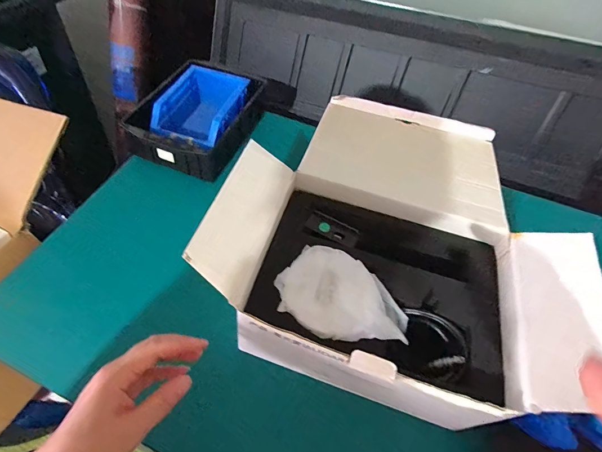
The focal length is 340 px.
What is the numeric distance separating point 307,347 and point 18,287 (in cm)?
42.6

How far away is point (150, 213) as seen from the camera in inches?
23.37

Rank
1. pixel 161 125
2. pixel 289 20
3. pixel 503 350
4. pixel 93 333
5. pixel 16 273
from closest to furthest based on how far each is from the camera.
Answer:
pixel 503 350, pixel 16 273, pixel 93 333, pixel 161 125, pixel 289 20

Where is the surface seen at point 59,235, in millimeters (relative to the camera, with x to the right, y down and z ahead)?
(-361, 15, 476)

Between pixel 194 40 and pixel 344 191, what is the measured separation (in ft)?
4.808

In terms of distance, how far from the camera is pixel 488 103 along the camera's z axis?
0.859 meters

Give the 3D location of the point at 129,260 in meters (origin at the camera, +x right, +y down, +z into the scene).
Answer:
(-0.306, 0.061, 0.577)

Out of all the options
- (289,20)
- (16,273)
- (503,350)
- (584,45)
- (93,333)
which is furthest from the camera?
(289,20)

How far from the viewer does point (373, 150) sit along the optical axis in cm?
53.7

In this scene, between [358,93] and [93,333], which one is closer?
[93,333]

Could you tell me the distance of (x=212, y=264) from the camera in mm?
327

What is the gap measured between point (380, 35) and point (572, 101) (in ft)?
1.465

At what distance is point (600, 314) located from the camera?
353 millimetres

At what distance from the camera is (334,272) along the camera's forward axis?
38.1 centimetres

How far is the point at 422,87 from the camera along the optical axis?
87.4 centimetres

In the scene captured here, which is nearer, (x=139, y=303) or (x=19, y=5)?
(x=139, y=303)

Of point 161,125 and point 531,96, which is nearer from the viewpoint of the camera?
point 161,125

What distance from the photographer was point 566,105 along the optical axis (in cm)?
82.1

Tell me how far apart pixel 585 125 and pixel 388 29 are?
49.4cm

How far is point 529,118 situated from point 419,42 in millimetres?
311

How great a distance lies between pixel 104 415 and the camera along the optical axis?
0.263 metres

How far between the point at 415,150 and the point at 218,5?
75.3 centimetres

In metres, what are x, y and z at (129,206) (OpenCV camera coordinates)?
(-0.298, -0.033, 0.564)
